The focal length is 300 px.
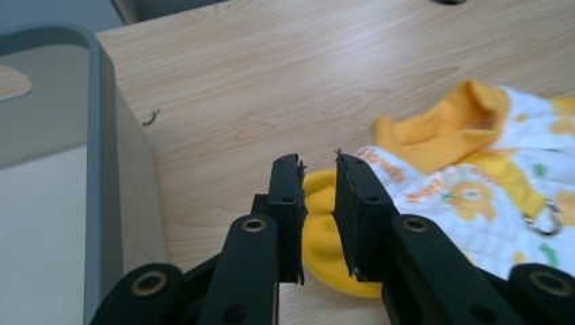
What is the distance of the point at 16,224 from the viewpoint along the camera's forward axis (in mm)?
192

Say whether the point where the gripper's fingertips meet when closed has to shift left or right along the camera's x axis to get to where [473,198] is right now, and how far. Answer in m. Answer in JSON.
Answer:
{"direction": "right", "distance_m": 0.092}

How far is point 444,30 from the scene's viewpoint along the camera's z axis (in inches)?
11.07

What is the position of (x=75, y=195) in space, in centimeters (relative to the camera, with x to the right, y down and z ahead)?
(-14.6, 2.3, 20.1)

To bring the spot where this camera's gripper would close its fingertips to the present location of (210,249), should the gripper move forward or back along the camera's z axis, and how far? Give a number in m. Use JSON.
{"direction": "forward", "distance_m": 0.068}

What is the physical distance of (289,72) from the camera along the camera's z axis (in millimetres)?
259

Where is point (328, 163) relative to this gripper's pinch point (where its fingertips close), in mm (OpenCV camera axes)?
(19, -2, 97)

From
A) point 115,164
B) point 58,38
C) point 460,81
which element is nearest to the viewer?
point 115,164

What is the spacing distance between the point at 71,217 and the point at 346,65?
24.0cm

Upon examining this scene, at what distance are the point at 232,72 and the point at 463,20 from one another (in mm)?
231

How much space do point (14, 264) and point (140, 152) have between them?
4.05 inches

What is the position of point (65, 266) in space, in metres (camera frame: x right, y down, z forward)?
(-0.134, 0.063, 0.177)

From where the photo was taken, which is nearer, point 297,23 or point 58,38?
point 58,38

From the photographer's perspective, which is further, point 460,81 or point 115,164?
point 460,81

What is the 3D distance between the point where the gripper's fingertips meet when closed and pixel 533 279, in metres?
0.070

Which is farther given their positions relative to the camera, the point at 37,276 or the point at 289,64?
the point at 289,64

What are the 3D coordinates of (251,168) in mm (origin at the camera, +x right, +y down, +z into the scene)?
(-26, 4, 209)

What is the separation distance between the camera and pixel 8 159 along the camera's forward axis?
210 millimetres

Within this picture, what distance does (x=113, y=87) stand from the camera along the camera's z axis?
144 millimetres

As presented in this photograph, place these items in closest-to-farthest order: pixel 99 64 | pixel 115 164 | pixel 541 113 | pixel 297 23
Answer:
pixel 115 164, pixel 99 64, pixel 541 113, pixel 297 23

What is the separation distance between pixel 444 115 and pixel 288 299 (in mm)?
157

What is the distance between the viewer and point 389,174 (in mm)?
168

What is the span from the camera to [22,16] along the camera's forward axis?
0.957 meters

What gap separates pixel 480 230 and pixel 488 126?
0.079 m

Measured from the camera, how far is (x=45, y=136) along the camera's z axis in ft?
0.672

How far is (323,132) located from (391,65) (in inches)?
3.78

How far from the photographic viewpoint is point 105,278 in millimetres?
87
